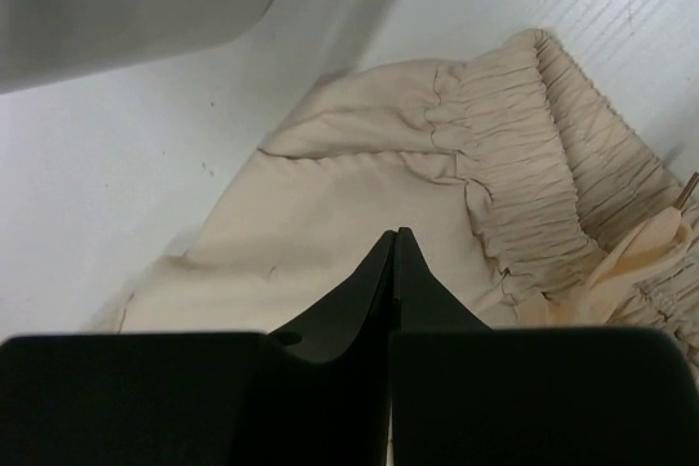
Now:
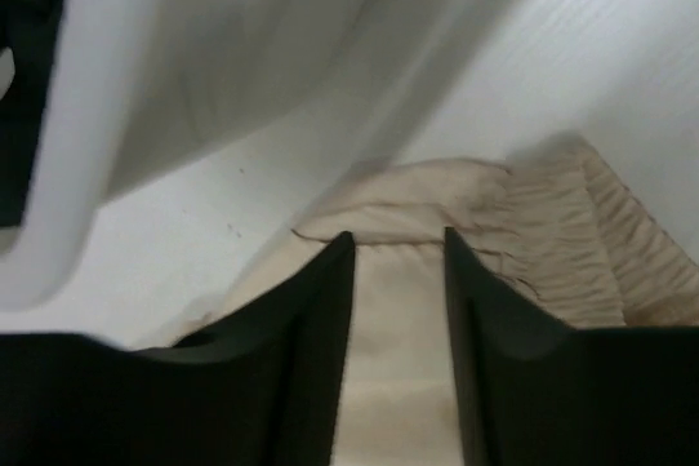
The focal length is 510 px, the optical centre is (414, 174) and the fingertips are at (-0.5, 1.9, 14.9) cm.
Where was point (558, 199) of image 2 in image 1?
[508, 84]
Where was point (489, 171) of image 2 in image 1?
[443, 65]
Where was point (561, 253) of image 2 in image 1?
[514, 146]
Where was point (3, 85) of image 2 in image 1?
out of view
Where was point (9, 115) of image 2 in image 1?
out of view
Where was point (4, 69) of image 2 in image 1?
out of view
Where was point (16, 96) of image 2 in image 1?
out of view
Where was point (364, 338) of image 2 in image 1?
[320, 253]
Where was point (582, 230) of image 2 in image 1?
[537, 121]
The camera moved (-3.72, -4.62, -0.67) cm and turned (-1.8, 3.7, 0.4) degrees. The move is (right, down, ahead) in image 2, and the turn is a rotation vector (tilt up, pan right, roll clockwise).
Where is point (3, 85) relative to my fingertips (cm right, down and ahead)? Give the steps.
Same point in image 1: out of view, so can't triangulate
Depth: about 19.1 cm
Right of the camera: about -15.7 cm
Down from the camera: about -3.4 cm
Offset = (right, down, depth) - fingertips = (-15.7, -3.4, 19.1) - (-0.5, 1.9, 14.9) = (-15.2, -5.3, 4.2) cm
Is that point where the fingertips would close? no
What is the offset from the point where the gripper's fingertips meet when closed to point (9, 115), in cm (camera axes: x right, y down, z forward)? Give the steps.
Same point in image 1: out of view, so can't triangulate
Depth: about 17.2 cm
Right of the camera: about -13.9 cm
Down from the camera: about -2.0 cm
Offset = (right, down, depth) - fingertips = (-13.9, -2.0, 17.2) - (-0.5, 1.9, 14.9) = (-13.4, -3.9, 2.3) cm
Is that point where the fingertips would close? no
